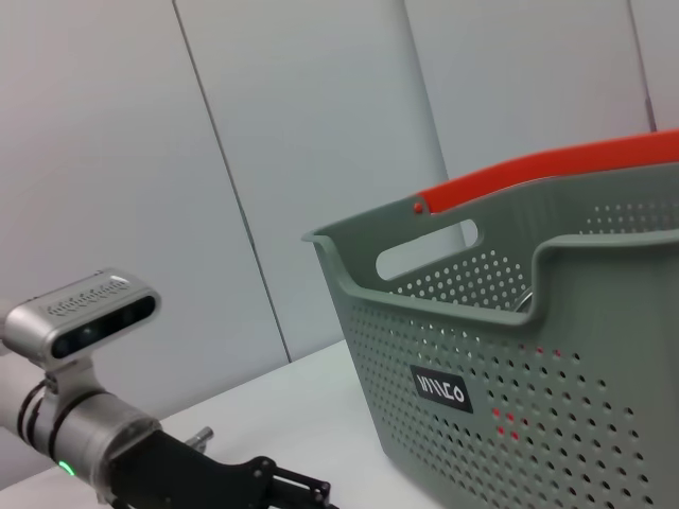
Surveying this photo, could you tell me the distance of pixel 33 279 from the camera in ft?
2.49

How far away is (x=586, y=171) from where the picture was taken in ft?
1.80

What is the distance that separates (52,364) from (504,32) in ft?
1.81

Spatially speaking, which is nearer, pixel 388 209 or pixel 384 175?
pixel 388 209

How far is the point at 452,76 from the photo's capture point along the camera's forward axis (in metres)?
0.82

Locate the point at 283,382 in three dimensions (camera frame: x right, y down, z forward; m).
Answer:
(-0.077, 0.156, 0.798)

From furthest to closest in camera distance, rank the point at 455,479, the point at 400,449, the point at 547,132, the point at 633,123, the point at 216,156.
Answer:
the point at 216,156 → the point at 547,132 → the point at 633,123 → the point at 400,449 → the point at 455,479

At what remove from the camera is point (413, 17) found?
2.803 feet

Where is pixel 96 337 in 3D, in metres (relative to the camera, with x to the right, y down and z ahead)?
(-0.174, 0.057, 0.450)

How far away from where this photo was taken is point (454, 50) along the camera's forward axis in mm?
793

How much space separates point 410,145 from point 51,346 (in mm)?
598

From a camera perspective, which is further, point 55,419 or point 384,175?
point 384,175

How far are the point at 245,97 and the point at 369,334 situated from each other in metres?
0.48

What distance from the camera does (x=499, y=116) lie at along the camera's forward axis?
2.473 ft

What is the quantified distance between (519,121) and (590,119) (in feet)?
0.36

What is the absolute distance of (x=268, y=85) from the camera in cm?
83.1

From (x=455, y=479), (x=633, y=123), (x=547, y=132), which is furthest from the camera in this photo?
(x=547, y=132)

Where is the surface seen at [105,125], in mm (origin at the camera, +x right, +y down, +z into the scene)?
(-285, -155, 769)

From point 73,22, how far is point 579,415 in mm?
707

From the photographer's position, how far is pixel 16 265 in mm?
751

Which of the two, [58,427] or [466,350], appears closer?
[466,350]

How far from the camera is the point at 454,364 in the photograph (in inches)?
14.04

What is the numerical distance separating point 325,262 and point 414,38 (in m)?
0.51
